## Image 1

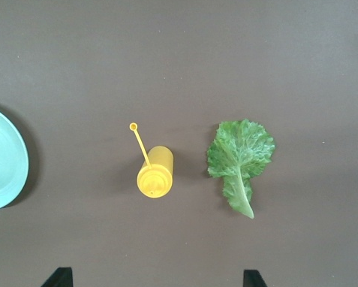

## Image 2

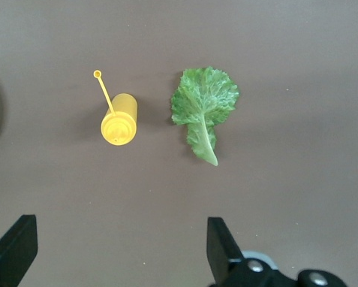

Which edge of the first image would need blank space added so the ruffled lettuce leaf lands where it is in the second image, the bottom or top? bottom
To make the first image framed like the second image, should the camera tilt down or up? down
